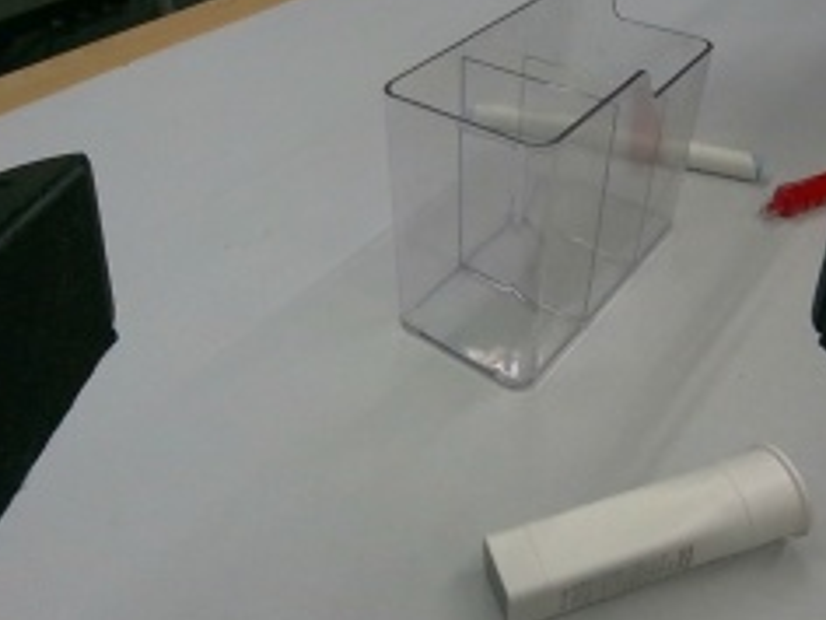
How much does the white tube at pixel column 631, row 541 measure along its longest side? 8.9 cm
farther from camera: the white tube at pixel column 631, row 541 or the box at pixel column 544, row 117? The box
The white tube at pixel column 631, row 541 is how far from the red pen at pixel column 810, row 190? 21.2 cm
